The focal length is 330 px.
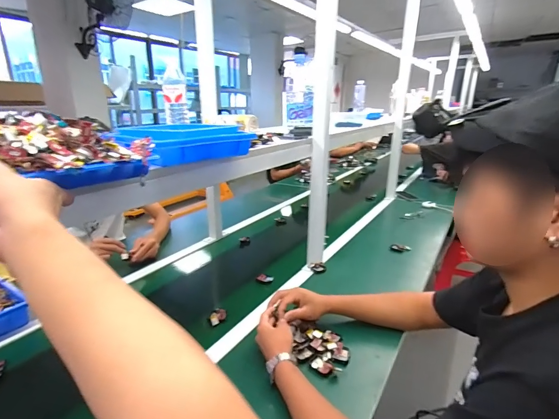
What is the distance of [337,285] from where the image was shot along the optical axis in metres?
0.98

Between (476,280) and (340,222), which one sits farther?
(340,222)

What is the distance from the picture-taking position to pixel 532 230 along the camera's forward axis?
425mm

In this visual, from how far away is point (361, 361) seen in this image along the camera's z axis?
0.68 meters

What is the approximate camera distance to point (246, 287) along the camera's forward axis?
98.8cm

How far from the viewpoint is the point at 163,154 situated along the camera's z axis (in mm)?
493

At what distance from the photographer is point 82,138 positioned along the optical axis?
394 millimetres

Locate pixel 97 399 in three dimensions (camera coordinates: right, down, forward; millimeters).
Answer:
(-120, 125, 203)

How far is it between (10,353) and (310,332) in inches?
26.51

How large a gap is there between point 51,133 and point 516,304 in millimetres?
675

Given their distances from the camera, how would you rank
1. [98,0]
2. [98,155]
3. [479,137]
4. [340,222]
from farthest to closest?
[98,0] > [340,222] > [479,137] > [98,155]

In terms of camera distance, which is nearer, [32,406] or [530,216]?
[530,216]

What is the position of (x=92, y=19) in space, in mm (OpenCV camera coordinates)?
(-1257, -1276, 2073)

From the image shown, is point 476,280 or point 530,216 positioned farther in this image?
point 476,280

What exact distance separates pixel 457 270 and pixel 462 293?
23.3cm

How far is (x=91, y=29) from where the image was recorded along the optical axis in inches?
83.17

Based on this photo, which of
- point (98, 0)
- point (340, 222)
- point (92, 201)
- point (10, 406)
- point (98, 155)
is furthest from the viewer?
point (98, 0)

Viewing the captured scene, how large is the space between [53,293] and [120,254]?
2.744 ft

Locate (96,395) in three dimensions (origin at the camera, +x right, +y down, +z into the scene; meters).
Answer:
(-0.121, 0.123, 0.205)

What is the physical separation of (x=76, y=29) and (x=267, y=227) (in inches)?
80.87

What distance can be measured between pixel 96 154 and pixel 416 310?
0.71m

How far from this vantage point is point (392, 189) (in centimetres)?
173.7

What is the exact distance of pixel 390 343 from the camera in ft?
2.40
